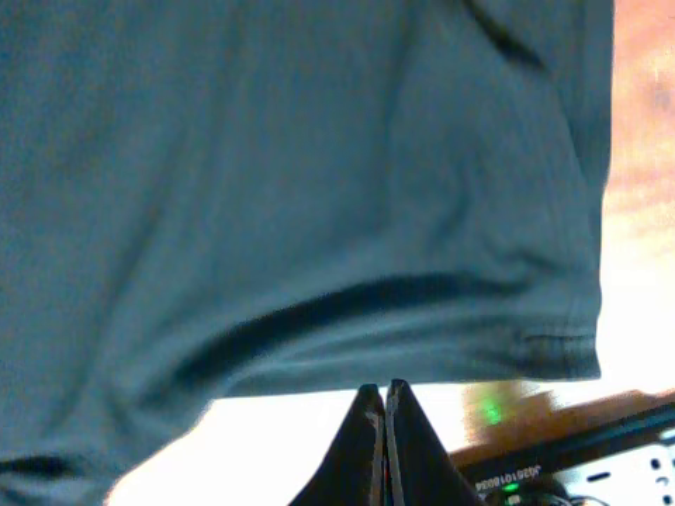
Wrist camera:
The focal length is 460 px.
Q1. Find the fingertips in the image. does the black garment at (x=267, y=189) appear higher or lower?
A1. higher

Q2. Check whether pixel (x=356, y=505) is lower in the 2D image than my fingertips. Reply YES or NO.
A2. YES

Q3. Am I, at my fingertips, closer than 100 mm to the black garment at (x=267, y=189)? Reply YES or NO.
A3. NO

